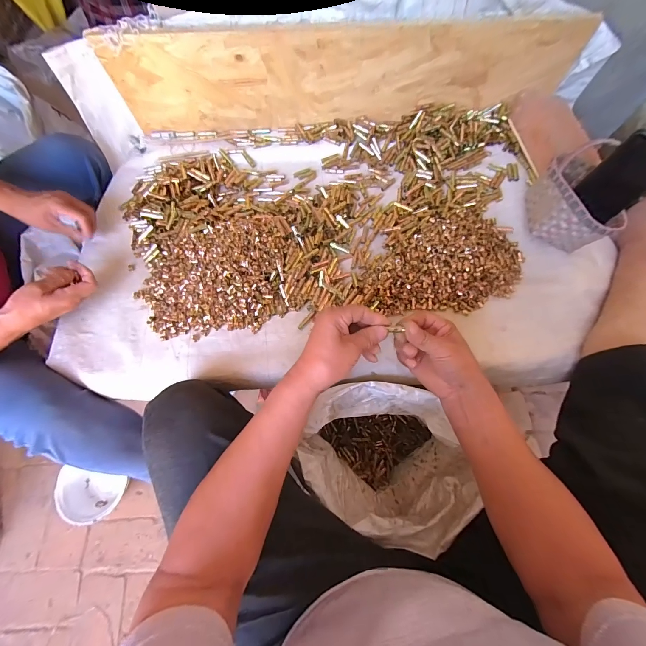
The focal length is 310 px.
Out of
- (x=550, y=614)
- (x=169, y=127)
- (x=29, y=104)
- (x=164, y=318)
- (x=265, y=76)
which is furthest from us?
(x=29, y=104)

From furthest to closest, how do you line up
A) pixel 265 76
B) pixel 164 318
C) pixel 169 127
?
pixel 169 127 > pixel 265 76 > pixel 164 318

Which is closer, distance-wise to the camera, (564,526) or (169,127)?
(564,526)

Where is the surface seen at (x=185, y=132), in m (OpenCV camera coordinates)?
(-0.317, -0.440, 0.711)

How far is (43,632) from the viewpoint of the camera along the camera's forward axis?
711 millimetres

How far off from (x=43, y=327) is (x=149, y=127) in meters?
0.480

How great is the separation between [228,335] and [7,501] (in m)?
0.860

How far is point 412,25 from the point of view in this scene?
538mm

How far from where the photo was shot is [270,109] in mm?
668

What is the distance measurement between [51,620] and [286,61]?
132.2 cm

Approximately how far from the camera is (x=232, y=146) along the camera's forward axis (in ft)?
2.275

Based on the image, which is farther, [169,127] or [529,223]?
[169,127]

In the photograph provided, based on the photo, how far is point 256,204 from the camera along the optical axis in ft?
2.093

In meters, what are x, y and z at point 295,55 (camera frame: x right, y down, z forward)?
(-0.051, -0.496, 0.570)

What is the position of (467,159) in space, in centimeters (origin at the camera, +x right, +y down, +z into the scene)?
(31.6, -35.7, 67.2)

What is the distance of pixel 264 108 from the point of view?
66.6 centimetres

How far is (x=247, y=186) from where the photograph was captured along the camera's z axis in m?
0.660

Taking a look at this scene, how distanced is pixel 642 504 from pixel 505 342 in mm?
245

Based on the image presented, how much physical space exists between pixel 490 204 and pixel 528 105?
215 millimetres

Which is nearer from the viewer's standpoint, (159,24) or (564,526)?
(564,526)

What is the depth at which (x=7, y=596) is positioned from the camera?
74.3 cm

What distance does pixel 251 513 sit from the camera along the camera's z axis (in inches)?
12.33

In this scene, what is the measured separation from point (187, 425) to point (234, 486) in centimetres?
11.4
